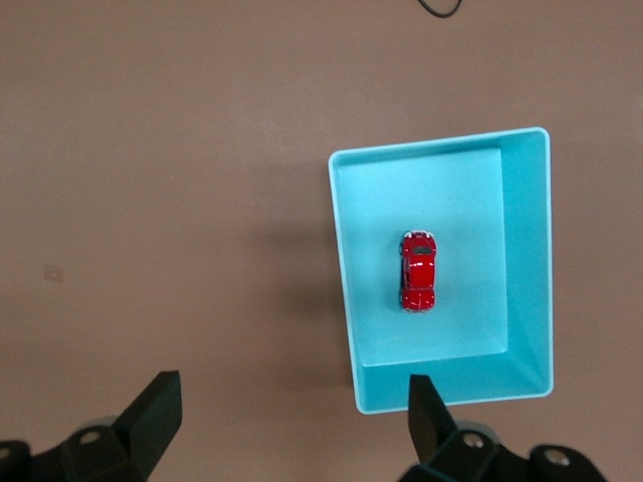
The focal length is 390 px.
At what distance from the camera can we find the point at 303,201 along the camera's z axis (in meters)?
0.54

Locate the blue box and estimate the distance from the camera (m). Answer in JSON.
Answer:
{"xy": [529, 251], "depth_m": 0.481}

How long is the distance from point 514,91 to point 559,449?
517 millimetres

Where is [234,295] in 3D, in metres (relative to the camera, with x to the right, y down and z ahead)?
(-0.129, 0.077, 0.561)

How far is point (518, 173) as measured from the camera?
0.48 m

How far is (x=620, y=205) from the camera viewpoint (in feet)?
1.74

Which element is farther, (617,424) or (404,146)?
(617,424)

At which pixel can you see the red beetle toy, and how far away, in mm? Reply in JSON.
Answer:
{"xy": [419, 271], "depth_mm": 514}

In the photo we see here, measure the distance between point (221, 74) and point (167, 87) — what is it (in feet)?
0.25

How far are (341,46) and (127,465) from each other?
1.696ft

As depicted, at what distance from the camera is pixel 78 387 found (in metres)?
0.59

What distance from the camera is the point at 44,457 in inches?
4.18

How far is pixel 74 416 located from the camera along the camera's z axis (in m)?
0.60

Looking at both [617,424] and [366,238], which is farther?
[617,424]

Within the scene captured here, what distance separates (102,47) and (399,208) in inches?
17.64

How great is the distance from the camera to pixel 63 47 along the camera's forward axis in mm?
508

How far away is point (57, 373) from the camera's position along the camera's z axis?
58.7 cm

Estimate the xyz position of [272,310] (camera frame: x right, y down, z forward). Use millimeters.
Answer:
(-74, 99, 564)

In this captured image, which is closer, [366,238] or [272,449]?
[366,238]
